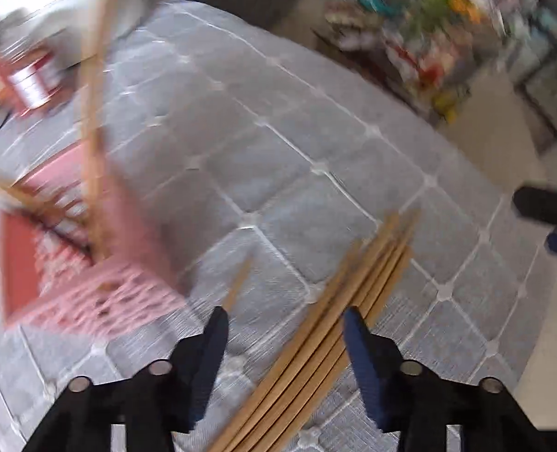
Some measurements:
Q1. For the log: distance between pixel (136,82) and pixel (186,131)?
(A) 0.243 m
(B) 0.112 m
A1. (B) 0.112 m

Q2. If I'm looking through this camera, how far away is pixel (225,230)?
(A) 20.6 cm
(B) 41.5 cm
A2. (A) 20.6 cm

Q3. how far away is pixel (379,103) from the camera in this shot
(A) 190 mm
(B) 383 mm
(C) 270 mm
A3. (C) 270 mm

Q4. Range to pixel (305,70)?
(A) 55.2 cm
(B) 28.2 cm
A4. (B) 28.2 cm

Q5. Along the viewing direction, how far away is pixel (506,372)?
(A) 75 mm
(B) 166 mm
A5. (B) 166 mm

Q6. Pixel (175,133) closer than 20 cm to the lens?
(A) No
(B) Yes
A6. (A) No

